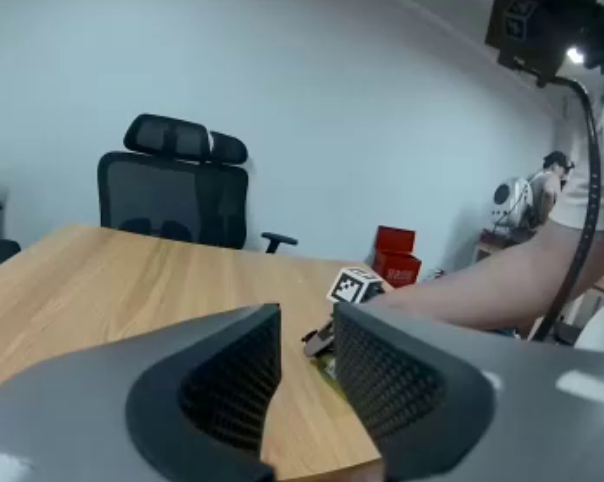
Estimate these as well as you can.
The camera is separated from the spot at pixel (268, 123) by 1.25 m.
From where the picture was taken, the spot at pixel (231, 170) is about 1.26 m away.
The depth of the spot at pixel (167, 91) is 1.07 m.
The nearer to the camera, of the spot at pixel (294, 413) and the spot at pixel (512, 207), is the spot at pixel (294, 413).
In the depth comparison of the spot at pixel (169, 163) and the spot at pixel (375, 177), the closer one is the spot at pixel (169, 163).
